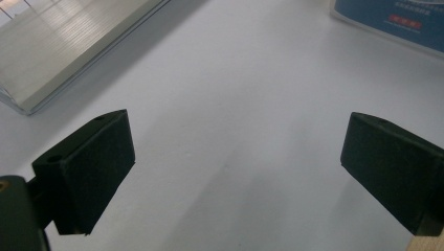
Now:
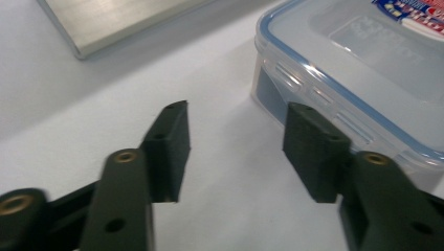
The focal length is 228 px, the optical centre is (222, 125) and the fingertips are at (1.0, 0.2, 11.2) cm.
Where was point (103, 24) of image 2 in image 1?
[41, 72]
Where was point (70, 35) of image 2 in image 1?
[10, 93]
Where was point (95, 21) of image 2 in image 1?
[33, 72]
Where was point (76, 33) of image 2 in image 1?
[17, 90]
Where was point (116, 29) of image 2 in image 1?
[58, 71]
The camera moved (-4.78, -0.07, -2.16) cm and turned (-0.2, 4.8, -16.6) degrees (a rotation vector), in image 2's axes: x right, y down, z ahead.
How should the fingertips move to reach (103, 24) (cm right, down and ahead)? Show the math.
Match in image 1: (41, 72)
Lens distortion: small
Without the rotation = (41, 72) rotated by (0.2, -4.8, 16.6) degrees = (33, 11)
Shift in x = 33 - 103 = -70 px
Pixels from centre = 33 - 222 = -189 px
Depth = (focal length · move right - pixels from centre · move ahead) / shift = (228 · (-4.78) - (-189) · (-2.16)) / (-70) = (-1089.84 - 408.24) / (-70) = -1498.08 / (-70) = 21.4 cm
Right of the camera ≈ -11.3 cm
Down from the camera ≈ -9.6 cm
From the fingertips = (right, down, depth) - fingertips = (-11.3, -9.6, 21.4) - (1.0, 0.2, 11.2) = (-12.3, -9.8, 10.2) cm
Would closing now pinch that exact spot? no
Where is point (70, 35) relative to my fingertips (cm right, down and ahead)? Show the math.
Match in image 1: (10, 93)
Lens distortion: small
Without the rotation = (10, 93) rotated by (0.2, -4.8, 16.6) degrees = (-8, 22)
Shift in x = -8 - 70 = -78 px
Pixels from centre = -8 - 222 = -230 px
Depth = (focal length · move right - pixels from centre · move ahead) / shift = (228 · (-4.78) - (-230) · (-2.16)) / (-78) = (-1089.84 - 496.8) / (-78) = -1586.64 / (-78) = 20.3 cm
Right of the camera ≈ -13.6 cm
Down from the camera ≈ -8.2 cm
From the fingertips = (right, down, depth) - fingertips = (-13.6, -8.2, 20.3) - (1.0, 0.2, 11.2) = (-14.6, -8.4, 9.1) cm
Would closing now pinch that exact spot? no
